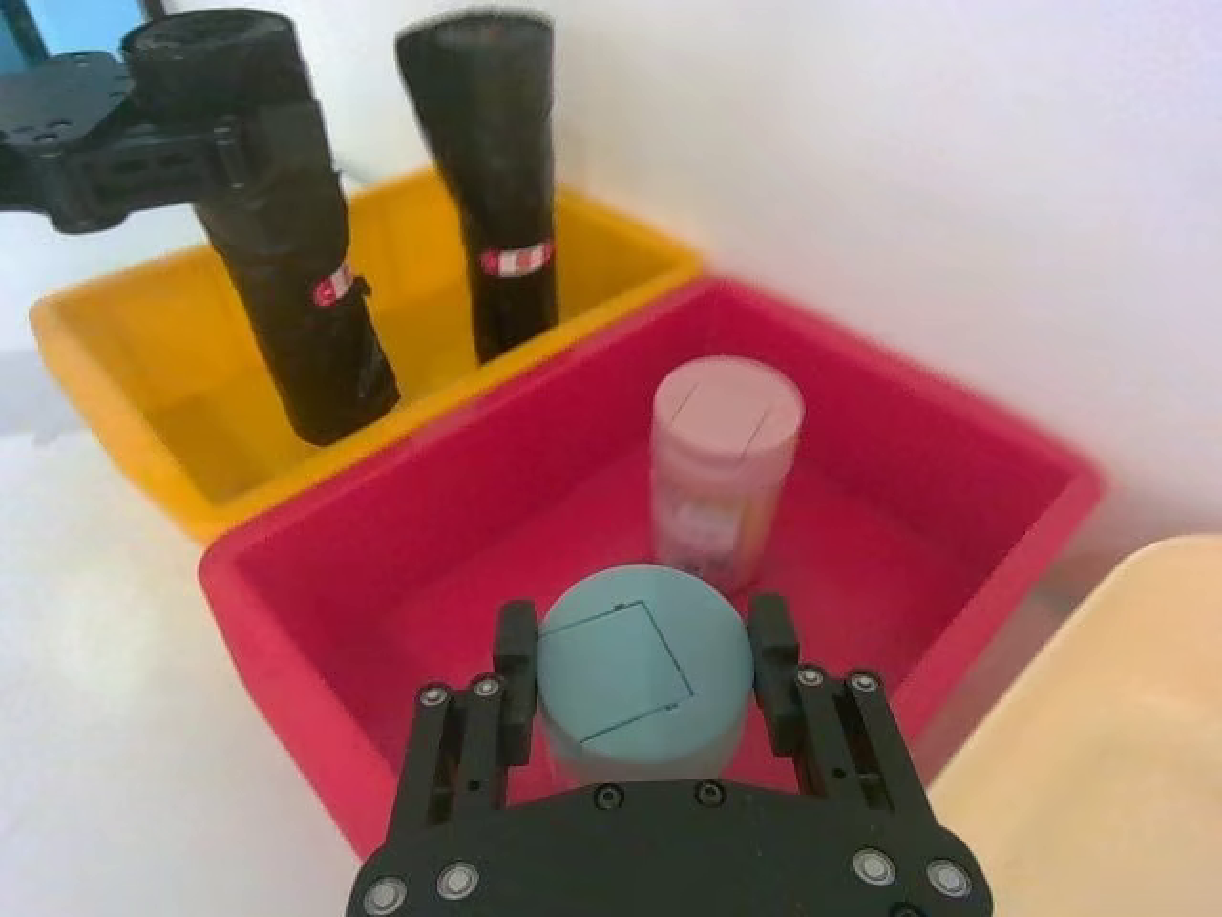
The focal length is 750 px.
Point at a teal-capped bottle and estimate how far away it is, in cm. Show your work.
Position in the image: (640, 690)
Edge pixels: (537, 673), (753, 673)
Span in the image = 753 − 537 = 216 px
Actual span ≈ 4.3 cm
Distance from the camera = focal length × actual span / span in the image = 750 × 4.3 / 216 = 14.9 cm
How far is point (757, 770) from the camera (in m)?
0.24
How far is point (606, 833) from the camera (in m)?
0.10
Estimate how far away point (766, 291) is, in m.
0.33
